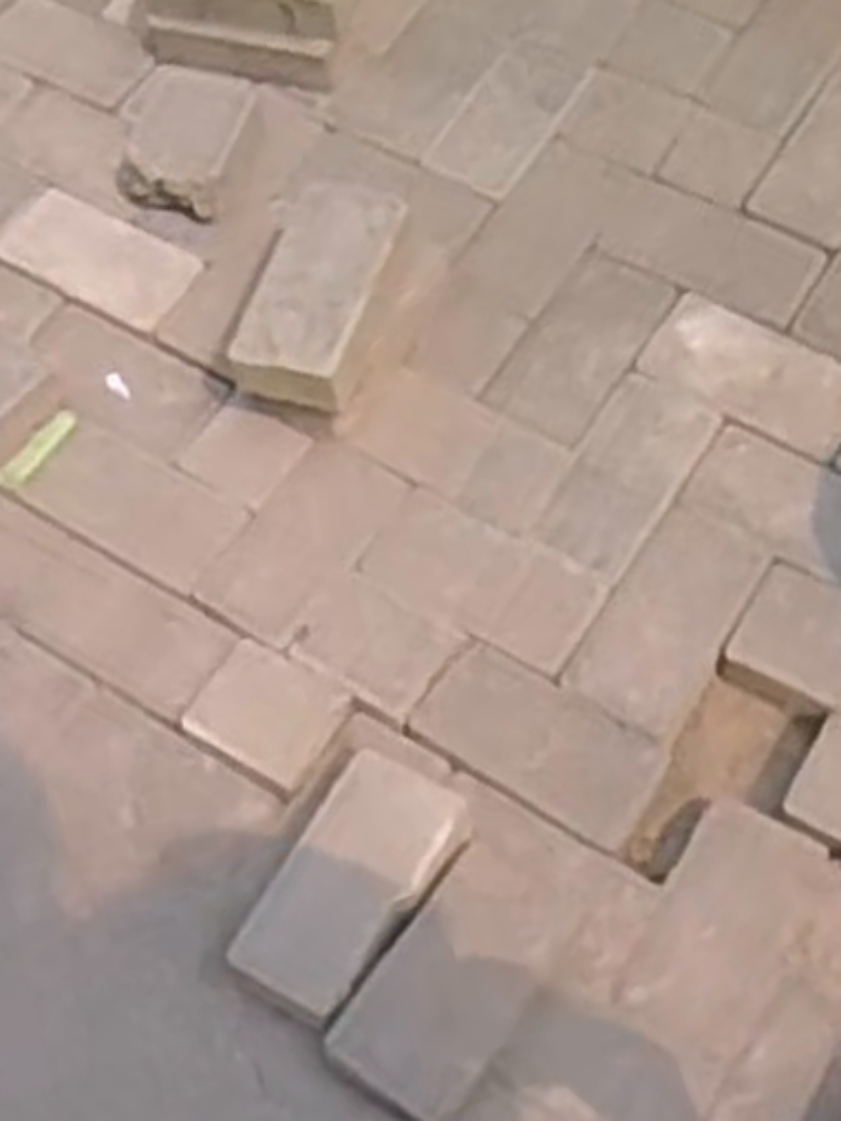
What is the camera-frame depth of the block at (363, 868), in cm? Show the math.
Opposite edges: (424, 774), (267, 993)
Physical span parallel to the image plane ≈ 21.5 cm
Apparent span = √((424 − 267)² + (993 − 774)²) = 269 px
Focal length ≈ 1660 px
Depth = focal length × physical span ÷ apparent span = 1660 × 21.5 ÷ 269 = 132.7 cm
